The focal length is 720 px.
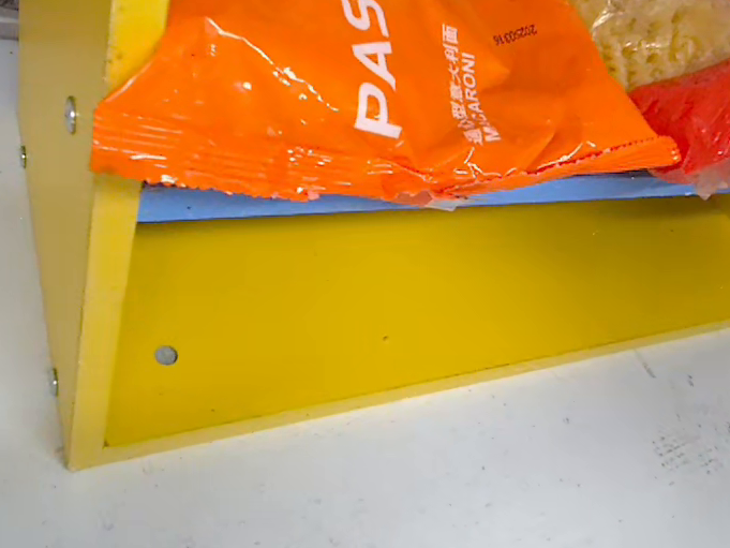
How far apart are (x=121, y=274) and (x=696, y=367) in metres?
0.38

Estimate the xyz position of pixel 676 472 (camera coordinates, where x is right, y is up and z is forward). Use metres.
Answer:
(0.175, -0.102, 0.398)

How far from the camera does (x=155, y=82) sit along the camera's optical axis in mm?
168

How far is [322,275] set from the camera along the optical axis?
38.6cm

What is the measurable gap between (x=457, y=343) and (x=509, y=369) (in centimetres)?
3.3

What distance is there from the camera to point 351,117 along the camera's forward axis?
0.633ft

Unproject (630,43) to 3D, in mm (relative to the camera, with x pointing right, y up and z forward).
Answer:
(107, 87, 278)

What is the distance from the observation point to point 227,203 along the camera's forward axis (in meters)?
0.22

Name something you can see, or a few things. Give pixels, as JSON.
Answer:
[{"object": "red clear-windowed macaroni bag", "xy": [687, 119]}]

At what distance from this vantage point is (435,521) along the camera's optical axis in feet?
1.09

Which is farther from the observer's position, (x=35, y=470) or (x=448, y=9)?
(x=35, y=470)

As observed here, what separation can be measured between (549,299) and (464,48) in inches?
9.05

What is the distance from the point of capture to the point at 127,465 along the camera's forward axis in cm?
30.6

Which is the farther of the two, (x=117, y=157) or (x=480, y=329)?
(x=480, y=329)

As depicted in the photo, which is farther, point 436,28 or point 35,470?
point 35,470

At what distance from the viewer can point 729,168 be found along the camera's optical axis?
27.5cm

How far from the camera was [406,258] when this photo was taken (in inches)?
16.35

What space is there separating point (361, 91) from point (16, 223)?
0.24 metres
